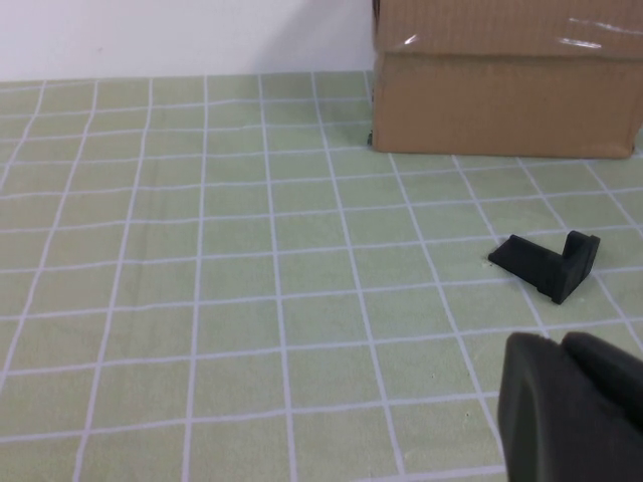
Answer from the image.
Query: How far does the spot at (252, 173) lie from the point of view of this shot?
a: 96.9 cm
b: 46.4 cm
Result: b
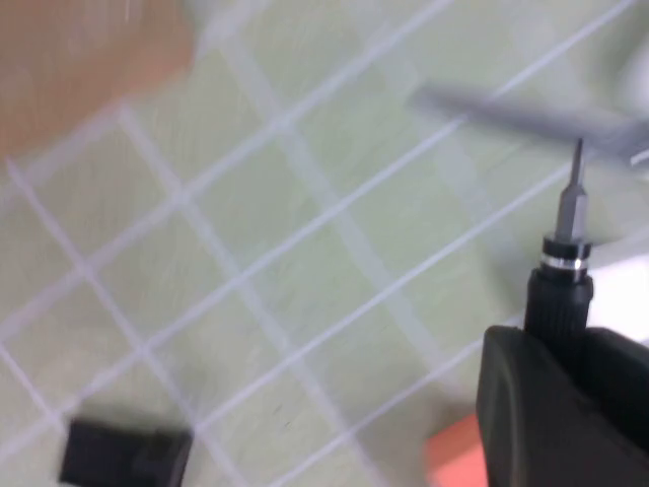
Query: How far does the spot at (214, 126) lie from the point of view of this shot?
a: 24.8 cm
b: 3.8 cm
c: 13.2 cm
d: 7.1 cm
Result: a
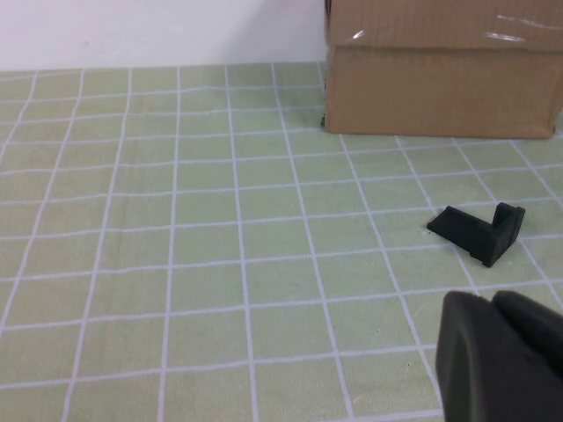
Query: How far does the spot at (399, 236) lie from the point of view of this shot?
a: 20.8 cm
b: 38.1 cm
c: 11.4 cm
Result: b
